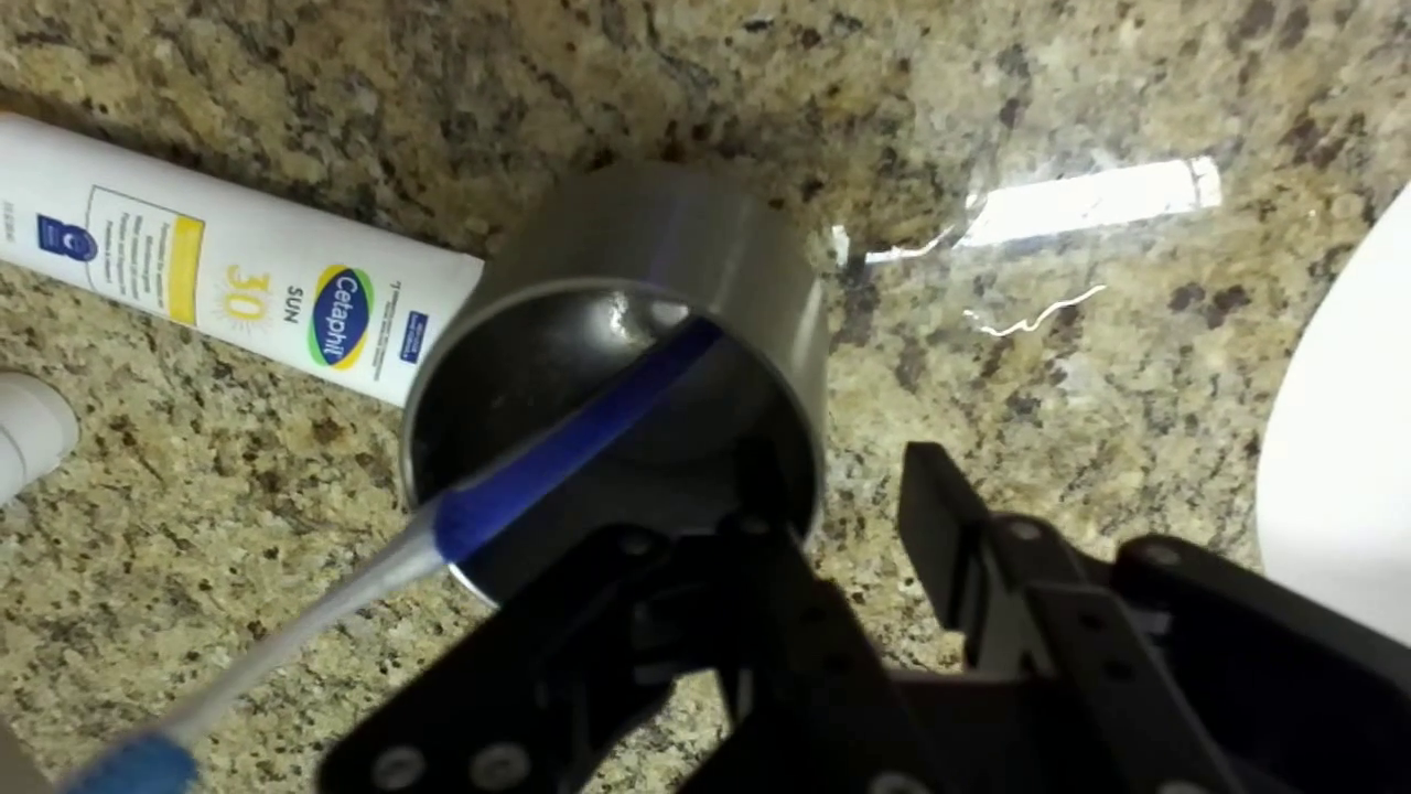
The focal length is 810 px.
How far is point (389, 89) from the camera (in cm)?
22.8
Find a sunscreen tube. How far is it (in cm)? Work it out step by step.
Position in the image: (233, 254)
Endpoints: (198, 329), (242, 187)
Size in the image = sqrt((242 - 198)^2 + (329 - 187)^2) = 149 px
Physical size: about 4.7 cm
Distance = focal length * physical size / size in the image = 810 * 4.7 / 149 = 25.6 cm
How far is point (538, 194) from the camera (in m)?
0.237
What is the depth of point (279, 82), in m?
0.230
